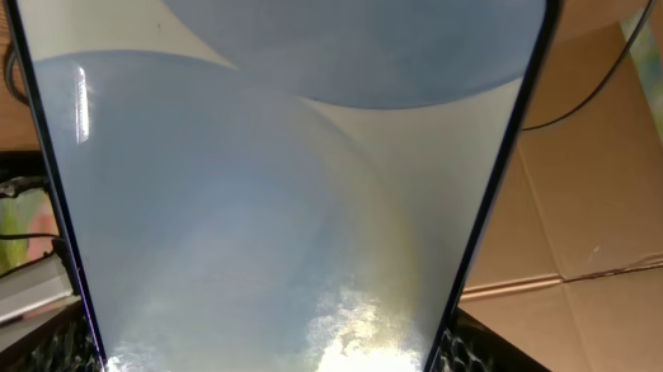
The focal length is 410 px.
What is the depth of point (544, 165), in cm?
82.5
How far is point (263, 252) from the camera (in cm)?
7.8
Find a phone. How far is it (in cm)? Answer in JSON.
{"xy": [280, 89], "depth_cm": 6.4}
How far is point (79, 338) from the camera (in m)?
0.080
